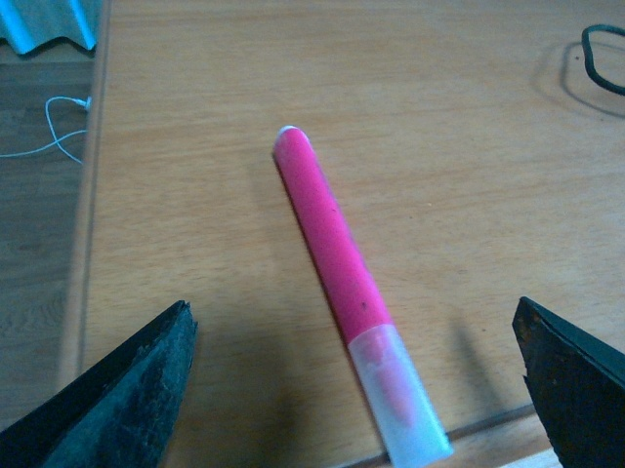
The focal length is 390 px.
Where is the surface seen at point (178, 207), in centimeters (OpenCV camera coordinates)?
(-5.2, -1.3, 15.2)

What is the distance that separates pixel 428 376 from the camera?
0.12m

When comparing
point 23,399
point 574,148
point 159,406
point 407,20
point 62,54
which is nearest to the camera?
point 159,406

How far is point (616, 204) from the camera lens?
177mm

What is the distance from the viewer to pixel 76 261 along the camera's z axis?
138 millimetres

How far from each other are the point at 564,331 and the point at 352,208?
3.54 inches

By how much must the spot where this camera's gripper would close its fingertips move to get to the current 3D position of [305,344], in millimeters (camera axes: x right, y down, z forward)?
(-11, 11, 19)

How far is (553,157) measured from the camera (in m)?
0.20

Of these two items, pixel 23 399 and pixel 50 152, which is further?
pixel 50 152

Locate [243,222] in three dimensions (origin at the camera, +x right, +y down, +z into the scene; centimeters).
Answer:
(-2.6, -0.7, 15.0)

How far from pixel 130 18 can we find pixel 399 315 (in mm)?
259

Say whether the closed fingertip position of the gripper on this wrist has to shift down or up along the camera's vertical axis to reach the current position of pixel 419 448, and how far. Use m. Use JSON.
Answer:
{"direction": "down", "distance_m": 0.031}

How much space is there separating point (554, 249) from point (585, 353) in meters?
0.09

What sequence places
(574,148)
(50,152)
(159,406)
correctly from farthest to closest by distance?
(50,152) > (574,148) > (159,406)

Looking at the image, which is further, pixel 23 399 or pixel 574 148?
pixel 23 399

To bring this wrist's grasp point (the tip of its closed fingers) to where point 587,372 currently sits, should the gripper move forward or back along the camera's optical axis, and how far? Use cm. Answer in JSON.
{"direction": "back", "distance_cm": 2.6}

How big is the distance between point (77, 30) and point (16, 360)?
38.51 inches

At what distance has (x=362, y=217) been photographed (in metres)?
0.16

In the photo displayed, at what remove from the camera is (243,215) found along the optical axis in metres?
0.15

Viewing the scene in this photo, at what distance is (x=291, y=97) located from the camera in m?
0.21

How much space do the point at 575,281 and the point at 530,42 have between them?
0.747 feet

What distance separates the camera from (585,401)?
0.251 ft

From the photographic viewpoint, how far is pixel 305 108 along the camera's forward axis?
0.665 ft

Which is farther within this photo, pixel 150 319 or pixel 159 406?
pixel 150 319

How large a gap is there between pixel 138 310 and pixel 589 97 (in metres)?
0.28

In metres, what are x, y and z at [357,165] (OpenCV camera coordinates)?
(0.021, -0.034, 0.177)

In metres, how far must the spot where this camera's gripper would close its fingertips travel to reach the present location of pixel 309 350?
0.02
